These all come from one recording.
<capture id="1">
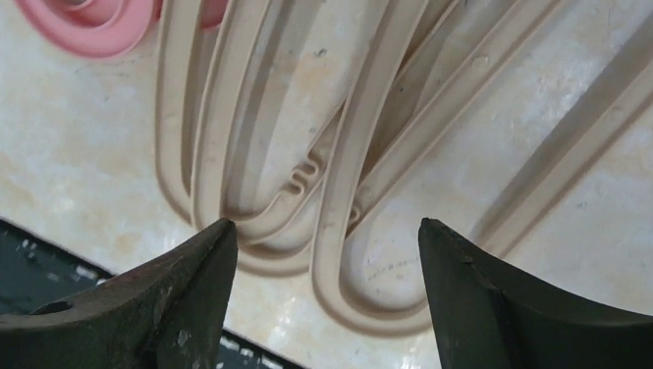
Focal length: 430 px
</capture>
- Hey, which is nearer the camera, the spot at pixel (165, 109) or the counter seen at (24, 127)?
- The spot at pixel (165, 109).
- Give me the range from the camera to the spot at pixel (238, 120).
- 21.8 centimetres.
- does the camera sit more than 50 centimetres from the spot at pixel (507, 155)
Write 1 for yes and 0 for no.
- 0
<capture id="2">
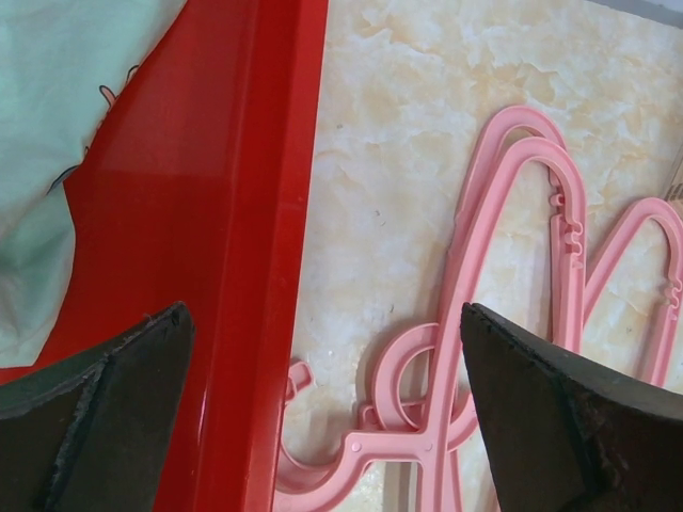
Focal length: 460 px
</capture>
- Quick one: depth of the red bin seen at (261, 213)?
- 20.3 centimetres.
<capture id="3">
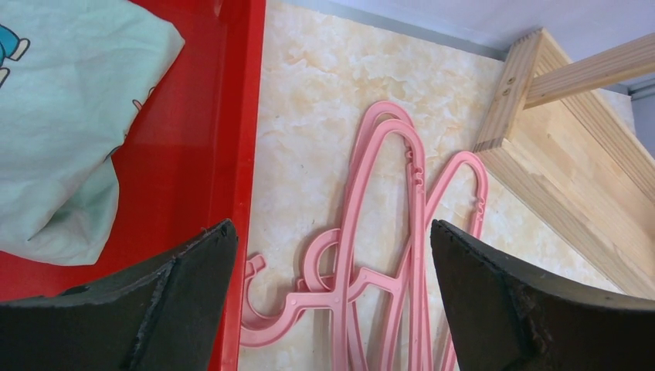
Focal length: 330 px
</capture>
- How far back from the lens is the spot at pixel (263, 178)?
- 34.1 centimetres.
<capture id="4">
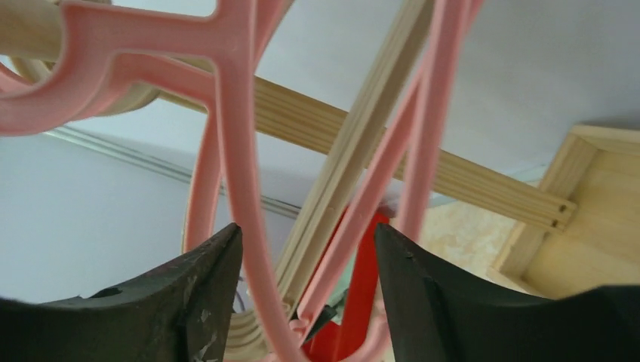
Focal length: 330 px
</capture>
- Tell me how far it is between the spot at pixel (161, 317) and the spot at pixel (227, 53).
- 12.1 centimetres.
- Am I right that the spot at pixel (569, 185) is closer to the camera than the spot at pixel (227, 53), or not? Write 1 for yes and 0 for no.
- 0
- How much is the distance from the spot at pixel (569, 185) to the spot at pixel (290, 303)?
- 40.0 centimetres.
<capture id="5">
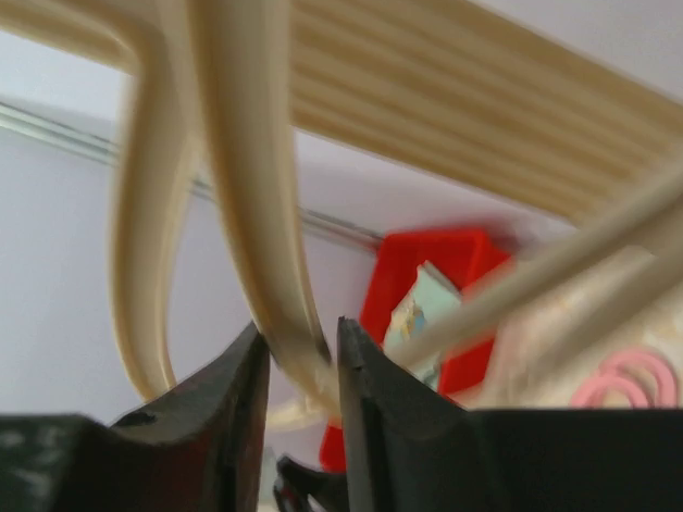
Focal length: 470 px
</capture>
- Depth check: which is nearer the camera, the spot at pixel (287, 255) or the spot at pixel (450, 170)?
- The spot at pixel (287, 255).
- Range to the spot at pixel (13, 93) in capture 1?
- 25.5 centimetres.
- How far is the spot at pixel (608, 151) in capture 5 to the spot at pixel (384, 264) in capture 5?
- 72.7 centimetres.
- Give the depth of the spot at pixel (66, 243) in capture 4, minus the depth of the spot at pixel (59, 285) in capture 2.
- 57.3 centimetres.
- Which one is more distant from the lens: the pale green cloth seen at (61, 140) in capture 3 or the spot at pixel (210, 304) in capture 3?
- The pale green cloth seen at (61, 140) in capture 3.
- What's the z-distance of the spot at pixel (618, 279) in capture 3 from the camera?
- 58.3 centimetres.
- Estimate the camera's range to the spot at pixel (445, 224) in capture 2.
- 30.9 centimetres.
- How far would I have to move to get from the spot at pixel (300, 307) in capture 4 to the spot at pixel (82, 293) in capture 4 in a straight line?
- 75.4 centimetres.
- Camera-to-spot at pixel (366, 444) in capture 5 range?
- 7.7 centimetres.
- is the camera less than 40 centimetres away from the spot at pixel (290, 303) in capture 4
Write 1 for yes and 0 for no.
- 1
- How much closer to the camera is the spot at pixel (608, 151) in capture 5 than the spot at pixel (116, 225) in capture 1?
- 12.1 centimetres.
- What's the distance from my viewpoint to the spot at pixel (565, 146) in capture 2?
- 34.9 centimetres.
